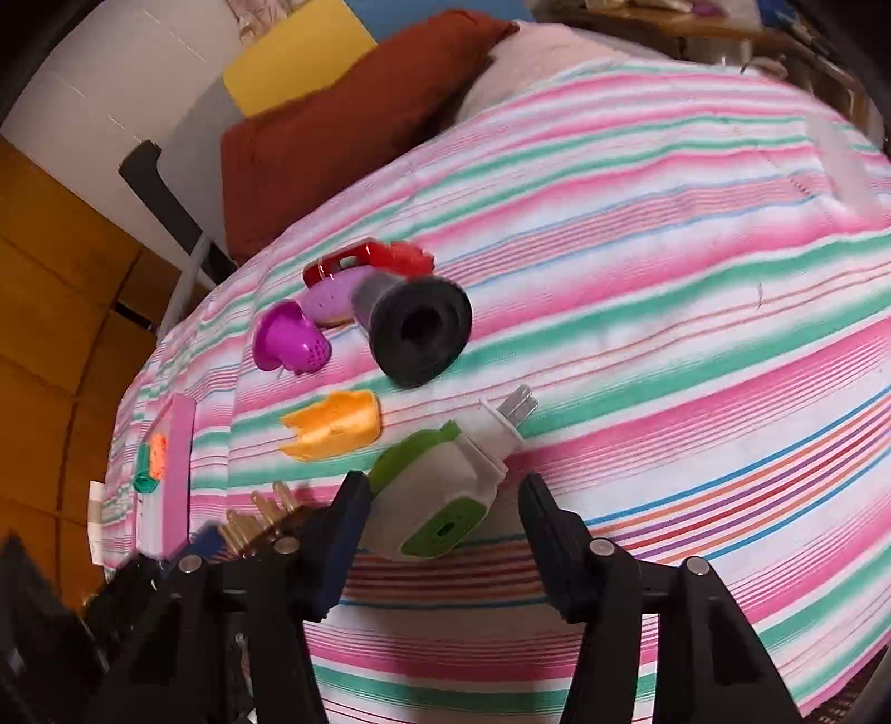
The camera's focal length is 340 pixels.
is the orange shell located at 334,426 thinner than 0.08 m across yes
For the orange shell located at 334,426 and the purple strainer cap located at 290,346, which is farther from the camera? the purple strainer cap
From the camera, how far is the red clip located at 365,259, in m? roughly 0.235 m
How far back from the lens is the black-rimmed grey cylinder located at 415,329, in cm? roughly 17.2 cm
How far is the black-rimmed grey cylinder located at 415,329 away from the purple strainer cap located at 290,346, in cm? roughly 10.1 cm
